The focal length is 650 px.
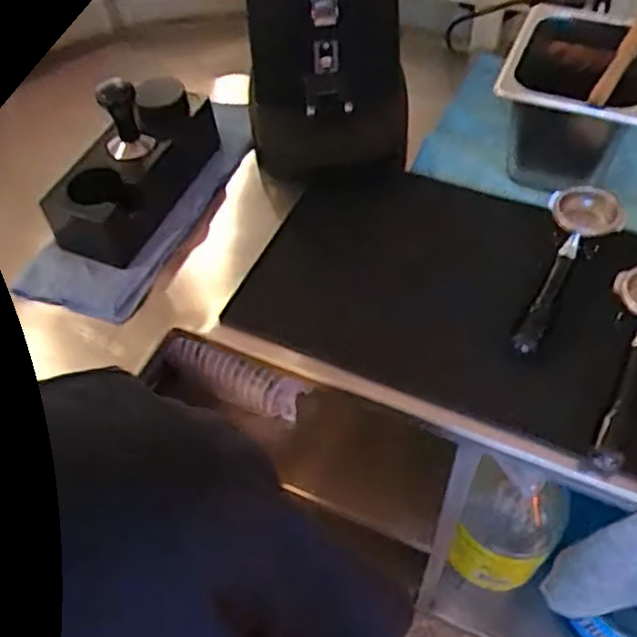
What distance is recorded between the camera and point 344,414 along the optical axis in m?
1.072

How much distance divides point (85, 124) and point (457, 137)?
1.469ft

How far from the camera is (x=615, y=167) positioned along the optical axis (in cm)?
78.5

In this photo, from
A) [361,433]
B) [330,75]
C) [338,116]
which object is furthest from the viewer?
[361,433]

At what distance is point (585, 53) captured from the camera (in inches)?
28.07

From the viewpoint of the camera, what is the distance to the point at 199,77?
92.6 cm

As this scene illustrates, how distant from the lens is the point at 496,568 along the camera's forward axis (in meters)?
1.120

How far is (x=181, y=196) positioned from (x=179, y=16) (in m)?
0.435

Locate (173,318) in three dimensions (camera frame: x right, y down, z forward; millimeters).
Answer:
(-160, -1, 711)

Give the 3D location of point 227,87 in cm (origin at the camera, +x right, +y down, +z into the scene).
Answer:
(-12.9, -32.9, 92.0)

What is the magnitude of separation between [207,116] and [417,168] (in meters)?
0.274

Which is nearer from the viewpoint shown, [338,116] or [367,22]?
[367,22]

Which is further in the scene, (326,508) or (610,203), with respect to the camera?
(326,508)

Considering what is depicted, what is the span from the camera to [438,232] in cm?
76.6

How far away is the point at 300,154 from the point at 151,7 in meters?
0.361

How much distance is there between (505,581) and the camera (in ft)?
3.746

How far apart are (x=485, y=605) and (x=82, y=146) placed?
1099 mm

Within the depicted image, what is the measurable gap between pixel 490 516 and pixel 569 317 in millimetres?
647

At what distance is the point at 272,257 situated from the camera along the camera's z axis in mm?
759

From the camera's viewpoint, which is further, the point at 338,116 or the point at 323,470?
the point at 323,470

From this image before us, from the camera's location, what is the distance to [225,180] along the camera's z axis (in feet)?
2.628

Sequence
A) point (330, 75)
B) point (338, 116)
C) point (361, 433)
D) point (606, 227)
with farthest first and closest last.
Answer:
point (361, 433), point (338, 116), point (330, 75), point (606, 227)

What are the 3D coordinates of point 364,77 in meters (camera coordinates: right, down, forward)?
(0.055, -0.288, 0.773)
